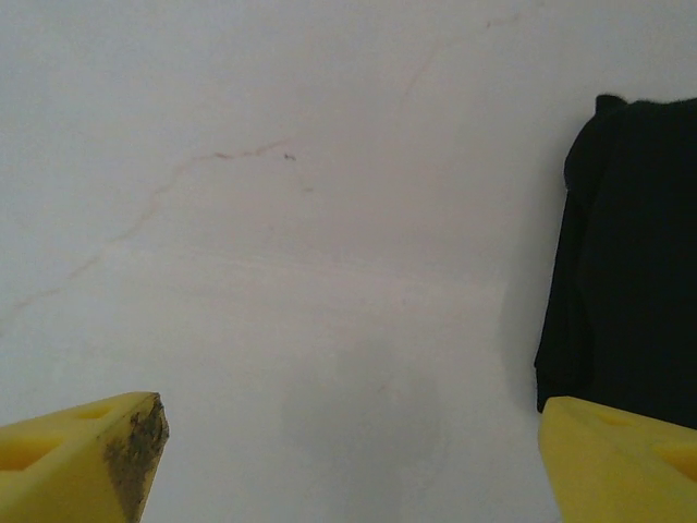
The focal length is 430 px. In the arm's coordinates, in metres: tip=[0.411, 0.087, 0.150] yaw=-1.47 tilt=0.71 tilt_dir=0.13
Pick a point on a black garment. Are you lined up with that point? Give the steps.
Black garment: pixel (618, 343)
Spot straight below the gripper: (356, 387)
Gap right in the image ≈ 0.105 m
Gap up in the image ≈ 0.020 m
Image right, in the arm's axes = (cos(yaw), sin(yaw)) = (cos(-1.47), sin(-1.47)) = (0.101, -0.995)
Image up, in the arm's axes = (-sin(yaw), cos(yaw)) = (0.995, 0.101)
Move = gap right × image right + gap up × image up = 0.105 × (0.101, -0.995) + 0.020 × (0.995, 0.101) = (0.031, -0.102) m
Target = tip + move = (0.411, 0.087) + (0.031, -0.102) = (0.442, -0.015) m
Length of the move = √(0.031² + (-0.102)²) = 0.107 m
Lined up (within 0.02 m)? 0.107 ≥ 0.02, so no
